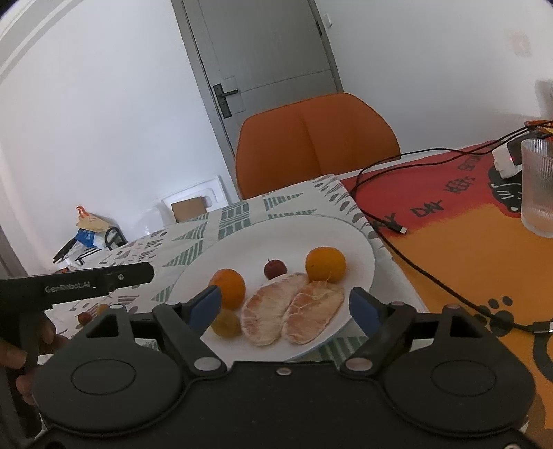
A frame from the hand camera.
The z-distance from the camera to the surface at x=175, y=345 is 2.4 inches.
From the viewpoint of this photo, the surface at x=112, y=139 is 57.3 inches away.
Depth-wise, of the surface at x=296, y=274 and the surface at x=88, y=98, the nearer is the surface at x=296, y=274.
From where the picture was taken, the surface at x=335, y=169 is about 29.6 inches away.
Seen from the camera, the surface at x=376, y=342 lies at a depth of 2.6 inches.
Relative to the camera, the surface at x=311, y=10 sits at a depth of 49.1 inches.
